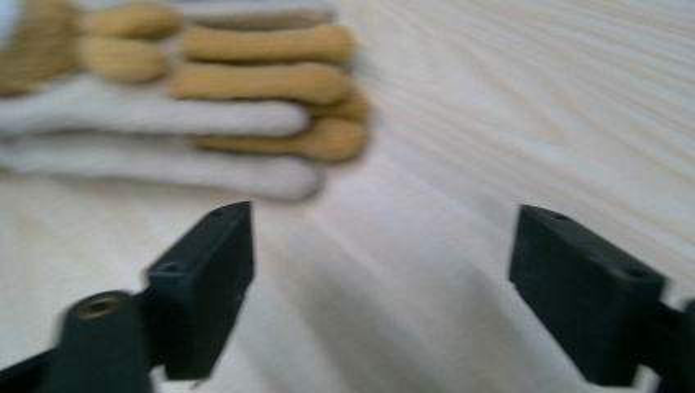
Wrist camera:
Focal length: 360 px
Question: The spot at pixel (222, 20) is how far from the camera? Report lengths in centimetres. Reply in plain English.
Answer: The range from the camera to the spot at pixel (222, 20) is 14.3 centimetres.

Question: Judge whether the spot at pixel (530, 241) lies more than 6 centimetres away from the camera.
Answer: Yep.

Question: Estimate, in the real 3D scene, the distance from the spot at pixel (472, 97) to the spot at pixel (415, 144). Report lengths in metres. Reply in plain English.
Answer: distance from the spot at pixel (472, 97) to the spot at pixel (415, 144) is roughly 0.034 metres

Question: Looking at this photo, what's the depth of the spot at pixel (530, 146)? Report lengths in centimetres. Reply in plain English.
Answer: The spot at pixel (530, 146) sits 13.8 centimetres from the camera.

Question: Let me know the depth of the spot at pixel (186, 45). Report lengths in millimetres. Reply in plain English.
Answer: The spot at pixel (186, 45) has a depth from the camera of 128 millimetres.

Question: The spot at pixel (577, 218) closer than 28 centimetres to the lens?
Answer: Yep.

